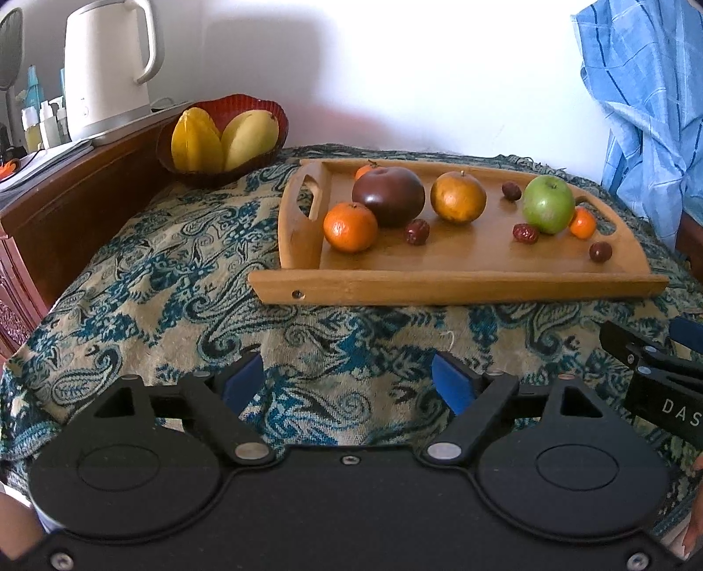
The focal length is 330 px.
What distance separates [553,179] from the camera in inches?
10.80

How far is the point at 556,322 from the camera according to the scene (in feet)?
0.678

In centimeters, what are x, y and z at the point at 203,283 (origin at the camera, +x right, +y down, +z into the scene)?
(-11.8, 0.5, 24.7)

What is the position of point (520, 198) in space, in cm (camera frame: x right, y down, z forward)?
(20.8, -9.6, 35.4)

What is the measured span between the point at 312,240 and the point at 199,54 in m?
0.620

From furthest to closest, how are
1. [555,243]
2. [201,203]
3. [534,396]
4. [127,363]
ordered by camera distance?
[201,203] > [555,243] > [127,363] > [534,396]

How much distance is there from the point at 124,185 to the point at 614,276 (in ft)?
1.999

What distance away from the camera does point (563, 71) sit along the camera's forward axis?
1.694 ft

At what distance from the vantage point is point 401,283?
20.7 cm

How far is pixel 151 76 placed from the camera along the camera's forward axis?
1.297 feet

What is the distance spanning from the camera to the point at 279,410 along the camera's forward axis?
0.534 ft

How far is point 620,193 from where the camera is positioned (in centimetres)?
52.2

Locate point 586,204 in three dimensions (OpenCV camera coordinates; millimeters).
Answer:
(310, -96, 340)

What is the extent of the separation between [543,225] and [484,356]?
0.171 metres

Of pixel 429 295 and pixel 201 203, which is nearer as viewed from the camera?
pixel 429 295

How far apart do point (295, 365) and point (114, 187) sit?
411 mm

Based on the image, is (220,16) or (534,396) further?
(220,16)

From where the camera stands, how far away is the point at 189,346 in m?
0.196

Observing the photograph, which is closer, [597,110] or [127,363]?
[127,363]

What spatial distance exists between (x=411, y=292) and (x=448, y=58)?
598 mm

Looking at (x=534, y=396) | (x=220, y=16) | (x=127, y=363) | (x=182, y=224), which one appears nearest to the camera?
(x=534, y=396)

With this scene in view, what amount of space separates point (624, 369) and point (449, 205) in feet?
0.669

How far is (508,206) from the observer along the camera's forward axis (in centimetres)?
34.6
